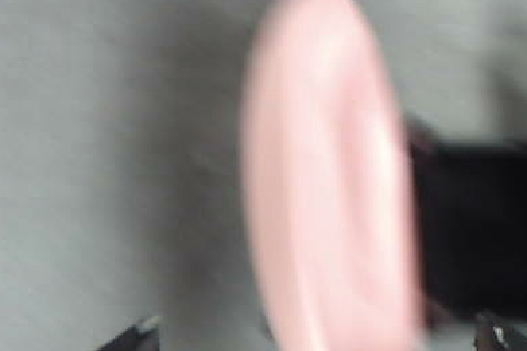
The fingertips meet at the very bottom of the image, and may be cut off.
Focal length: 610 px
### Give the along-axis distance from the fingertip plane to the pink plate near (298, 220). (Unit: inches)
3.2 inches.

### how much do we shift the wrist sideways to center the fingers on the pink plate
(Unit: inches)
0.3 inches to the left.

